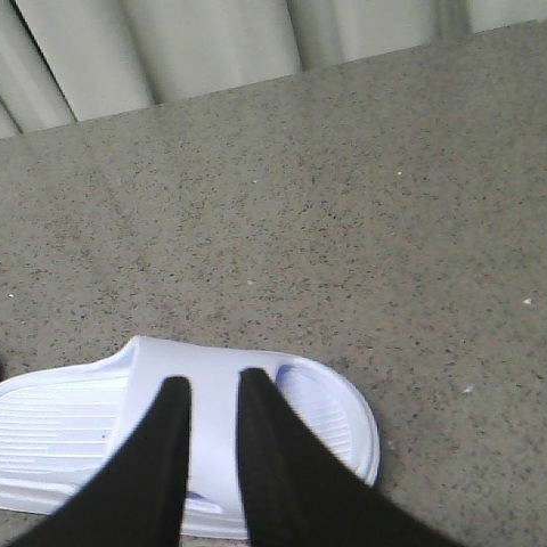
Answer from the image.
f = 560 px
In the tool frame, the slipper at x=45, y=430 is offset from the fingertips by 97 mm to the left, 136 mm down and 174 mm forward.
